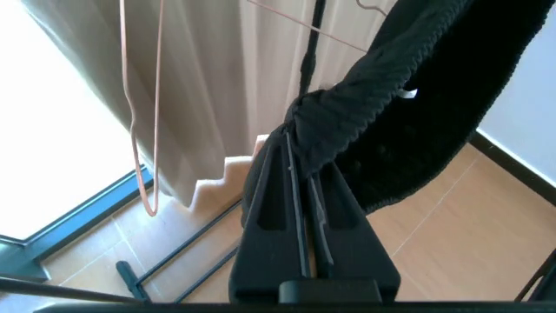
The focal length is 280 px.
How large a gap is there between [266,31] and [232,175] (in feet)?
2.453

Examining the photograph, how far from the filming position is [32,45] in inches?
26.35

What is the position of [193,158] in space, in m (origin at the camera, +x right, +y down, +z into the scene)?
(-0.330, 0.003, 1.128)

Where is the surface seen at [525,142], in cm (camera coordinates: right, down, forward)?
(123.8, -7.8, 138.5)

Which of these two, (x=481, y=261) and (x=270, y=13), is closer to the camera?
(x=270, y=13)

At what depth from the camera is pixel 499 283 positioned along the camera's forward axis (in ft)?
4.241

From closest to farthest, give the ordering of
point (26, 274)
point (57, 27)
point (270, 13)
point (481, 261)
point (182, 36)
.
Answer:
point (57, 27)
point (182, 36)
point (270, 13)
point (26, 274)
point (481, 261)

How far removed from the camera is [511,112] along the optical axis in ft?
4.441

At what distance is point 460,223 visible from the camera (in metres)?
1.410

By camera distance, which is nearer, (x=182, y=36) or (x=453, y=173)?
(x=182, y=36)

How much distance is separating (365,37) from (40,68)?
127.2cm

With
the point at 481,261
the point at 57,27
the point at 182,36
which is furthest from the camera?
the point at 481,261

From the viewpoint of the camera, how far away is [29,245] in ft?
3.652

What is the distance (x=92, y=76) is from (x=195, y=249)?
2.892 ft

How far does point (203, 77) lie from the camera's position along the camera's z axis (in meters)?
0.826

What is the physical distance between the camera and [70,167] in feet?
3.370

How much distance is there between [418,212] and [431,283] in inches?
13.00

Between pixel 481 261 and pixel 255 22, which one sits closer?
pixel 255 22

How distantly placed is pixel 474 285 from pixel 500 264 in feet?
0.622

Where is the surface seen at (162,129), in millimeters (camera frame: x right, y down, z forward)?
(-342, -84, 851)

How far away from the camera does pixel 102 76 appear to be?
58.3 centimetres

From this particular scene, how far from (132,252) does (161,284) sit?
0.187m

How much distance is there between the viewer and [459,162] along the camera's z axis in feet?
5.174
